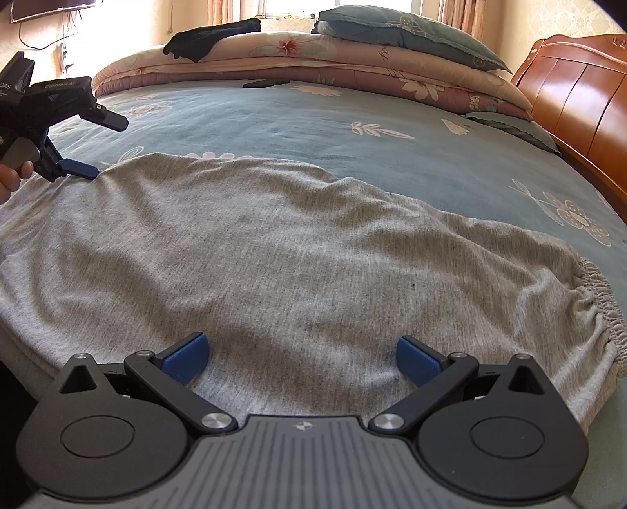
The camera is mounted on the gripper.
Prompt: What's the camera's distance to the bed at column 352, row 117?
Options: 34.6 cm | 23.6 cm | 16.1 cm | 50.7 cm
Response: 50.7 cm

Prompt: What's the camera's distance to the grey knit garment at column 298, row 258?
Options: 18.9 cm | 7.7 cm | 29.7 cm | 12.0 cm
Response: 18.9 cm

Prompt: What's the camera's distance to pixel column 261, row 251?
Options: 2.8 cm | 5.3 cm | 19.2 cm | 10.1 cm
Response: 19.2 cm

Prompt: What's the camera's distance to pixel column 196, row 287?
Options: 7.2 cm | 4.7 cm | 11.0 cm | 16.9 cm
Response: 16.9 cm

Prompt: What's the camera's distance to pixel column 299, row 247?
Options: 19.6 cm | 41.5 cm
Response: 19.6 cm

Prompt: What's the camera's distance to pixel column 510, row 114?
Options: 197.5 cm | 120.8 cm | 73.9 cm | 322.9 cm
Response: 73.9 cm

